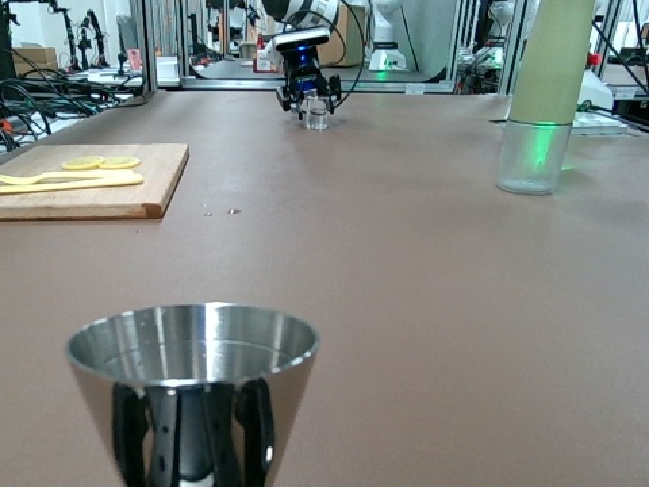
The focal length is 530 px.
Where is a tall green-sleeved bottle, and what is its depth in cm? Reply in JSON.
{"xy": [542, 85], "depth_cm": 58.7}
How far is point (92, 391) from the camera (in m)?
0.096
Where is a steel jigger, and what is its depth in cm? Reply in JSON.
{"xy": [194, 383], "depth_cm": 8.7}
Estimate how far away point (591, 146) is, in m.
0.921
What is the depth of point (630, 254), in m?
0.462
